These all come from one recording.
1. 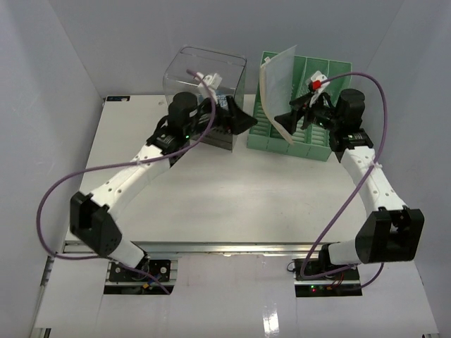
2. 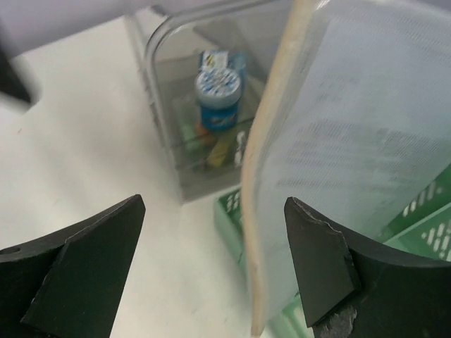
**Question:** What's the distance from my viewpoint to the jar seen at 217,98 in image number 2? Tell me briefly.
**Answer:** That's 37.6cm.

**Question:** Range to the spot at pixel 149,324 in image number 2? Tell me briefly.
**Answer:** Roughly 37.8cm.

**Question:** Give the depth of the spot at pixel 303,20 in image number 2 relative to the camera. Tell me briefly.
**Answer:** About 18.8cm.

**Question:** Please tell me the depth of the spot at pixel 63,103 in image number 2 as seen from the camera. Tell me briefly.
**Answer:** The camera is 58.9cm from the spot at pixel 63,103 in image number 2.

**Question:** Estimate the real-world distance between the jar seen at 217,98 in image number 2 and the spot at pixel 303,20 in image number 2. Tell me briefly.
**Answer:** 19.9cm or so.

